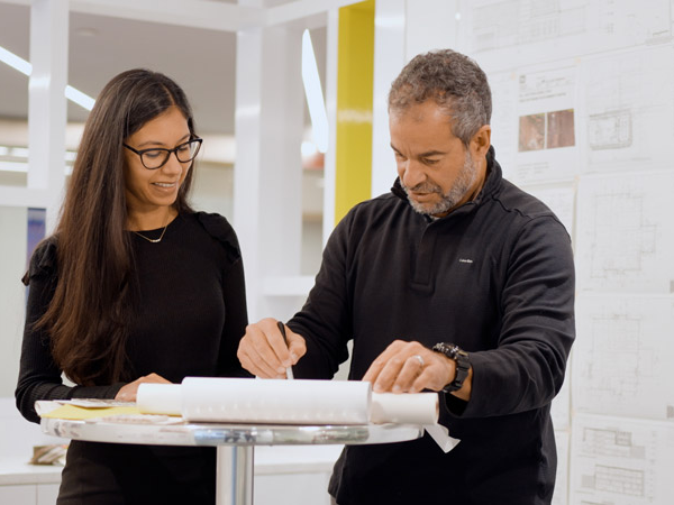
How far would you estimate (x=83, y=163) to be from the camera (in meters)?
2.11

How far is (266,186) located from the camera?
163 inches

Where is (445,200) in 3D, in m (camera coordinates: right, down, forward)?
(0.19, -0.09, 1.88)

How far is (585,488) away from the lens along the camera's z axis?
109 inches

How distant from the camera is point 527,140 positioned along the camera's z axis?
298 centimetres

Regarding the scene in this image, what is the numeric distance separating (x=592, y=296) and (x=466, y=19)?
3.12 feet

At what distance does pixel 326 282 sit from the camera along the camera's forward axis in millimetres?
2042

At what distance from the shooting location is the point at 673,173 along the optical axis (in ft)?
8.52

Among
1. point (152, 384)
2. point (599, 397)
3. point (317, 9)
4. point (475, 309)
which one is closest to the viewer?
point (152, 384)

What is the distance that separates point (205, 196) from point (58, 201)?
21.8 feet

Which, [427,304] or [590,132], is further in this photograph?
[590,132]

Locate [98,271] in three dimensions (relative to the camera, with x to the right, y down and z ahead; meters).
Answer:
(-0.45, 0.03, 2.00)

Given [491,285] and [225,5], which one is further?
[225,5]

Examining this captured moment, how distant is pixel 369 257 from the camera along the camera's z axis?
1989 millimetres

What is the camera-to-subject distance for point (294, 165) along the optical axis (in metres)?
4.22

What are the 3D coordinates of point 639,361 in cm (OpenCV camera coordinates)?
(74, 27, 265)

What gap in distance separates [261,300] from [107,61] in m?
2.92

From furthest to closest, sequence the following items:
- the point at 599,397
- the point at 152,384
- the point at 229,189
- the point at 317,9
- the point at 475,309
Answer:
the point at 229,189 > the point at 317,9 > the point at 599,397 > the point at 475,309 > the point at 152,384

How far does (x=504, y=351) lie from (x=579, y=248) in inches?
49.4

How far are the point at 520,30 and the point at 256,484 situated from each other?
1.64 meters

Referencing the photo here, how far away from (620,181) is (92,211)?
136 cm

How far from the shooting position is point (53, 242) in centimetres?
207

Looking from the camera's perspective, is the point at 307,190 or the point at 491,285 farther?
the point at 307,190
